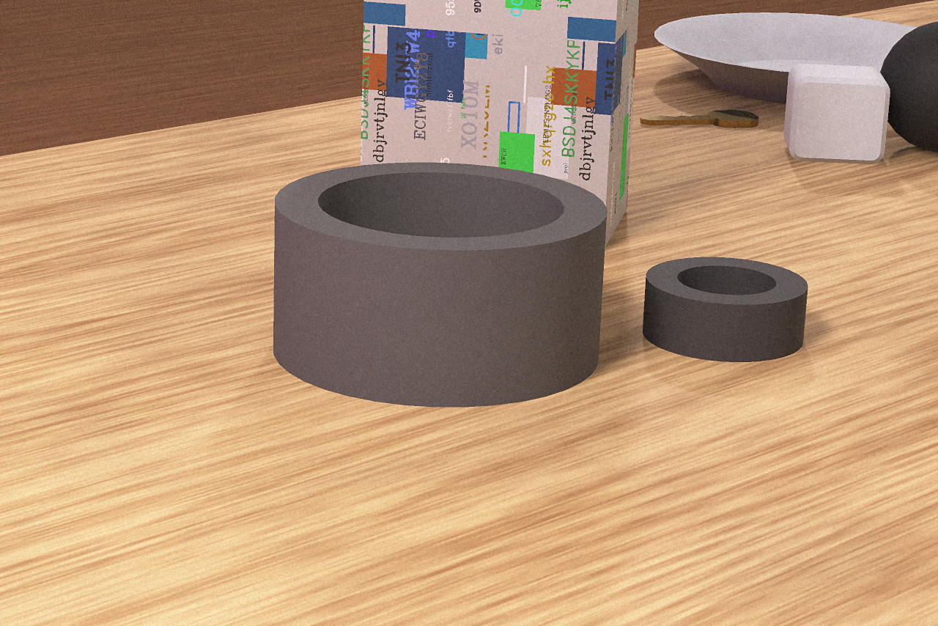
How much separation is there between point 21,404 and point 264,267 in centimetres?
15.5

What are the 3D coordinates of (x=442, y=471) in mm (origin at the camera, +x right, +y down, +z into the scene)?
(-7, 43, 617)

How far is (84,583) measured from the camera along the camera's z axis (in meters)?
0.541

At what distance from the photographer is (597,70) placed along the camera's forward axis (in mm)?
806

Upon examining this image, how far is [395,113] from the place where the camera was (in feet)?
2.712

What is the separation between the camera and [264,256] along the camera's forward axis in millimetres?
806

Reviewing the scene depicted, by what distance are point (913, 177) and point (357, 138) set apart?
0.237 metres

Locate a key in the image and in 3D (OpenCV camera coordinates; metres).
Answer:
(712, 118), at (0.110, -0.088, 1.028)

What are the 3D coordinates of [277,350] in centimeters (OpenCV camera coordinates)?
(-5.9, 1.1, 69.8)

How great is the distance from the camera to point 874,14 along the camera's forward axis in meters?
1.316

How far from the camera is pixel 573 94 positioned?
0.811m

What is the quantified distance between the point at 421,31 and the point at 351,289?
0.182 metres

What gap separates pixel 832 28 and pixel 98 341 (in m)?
0.576

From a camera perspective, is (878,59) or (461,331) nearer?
(461,331)

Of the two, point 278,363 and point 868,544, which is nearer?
point 868,544

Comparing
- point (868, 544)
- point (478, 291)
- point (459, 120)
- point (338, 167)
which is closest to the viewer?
point (868, 544)

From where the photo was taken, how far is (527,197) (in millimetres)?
725

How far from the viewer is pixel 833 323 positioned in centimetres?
75.5
